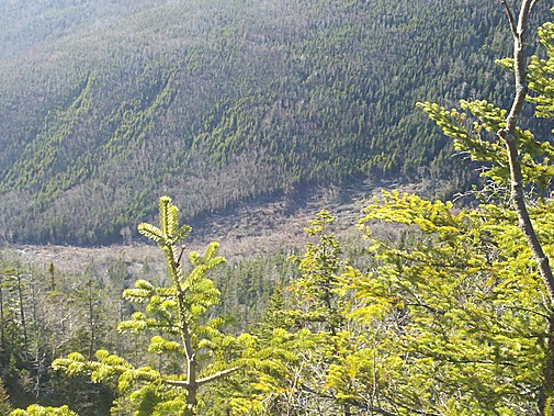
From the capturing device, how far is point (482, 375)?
638cm

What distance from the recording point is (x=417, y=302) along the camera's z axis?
21.6ft

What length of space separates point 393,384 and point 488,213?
8.29 feet

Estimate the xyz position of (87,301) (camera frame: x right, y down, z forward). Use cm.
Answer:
(-1526, 750, 4334)

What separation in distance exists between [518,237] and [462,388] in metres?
2.13

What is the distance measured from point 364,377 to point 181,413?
2.53 metres

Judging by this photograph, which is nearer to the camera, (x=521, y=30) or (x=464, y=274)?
(x=521, y=30)

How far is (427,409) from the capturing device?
746cm

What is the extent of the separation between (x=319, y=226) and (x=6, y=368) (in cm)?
2920

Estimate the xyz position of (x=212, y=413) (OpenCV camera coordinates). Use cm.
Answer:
(-80, 252, 672)

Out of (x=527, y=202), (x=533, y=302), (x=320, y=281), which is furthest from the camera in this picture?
(x=320, y=281)

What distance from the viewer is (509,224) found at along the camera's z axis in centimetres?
616

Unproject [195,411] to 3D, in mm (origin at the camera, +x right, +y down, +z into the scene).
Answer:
(-866, 2157, 5809)

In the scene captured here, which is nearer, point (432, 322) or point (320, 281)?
point (432, 322)

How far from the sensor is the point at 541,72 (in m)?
6.03

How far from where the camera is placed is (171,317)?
5.75m

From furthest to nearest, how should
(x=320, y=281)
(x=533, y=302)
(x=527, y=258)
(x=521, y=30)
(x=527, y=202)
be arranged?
(x=320, y=281) → (x=527, y=202) → (x=533, y=302) → (x=527, y=258) → (x=521, y=30)

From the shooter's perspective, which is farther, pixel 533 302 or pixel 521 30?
pixel 533 302

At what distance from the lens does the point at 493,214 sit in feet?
22.3

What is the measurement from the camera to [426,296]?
6.64 metres

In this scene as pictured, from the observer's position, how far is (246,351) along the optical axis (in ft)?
20.3

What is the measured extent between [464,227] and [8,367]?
128 ft

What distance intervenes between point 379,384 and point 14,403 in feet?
119
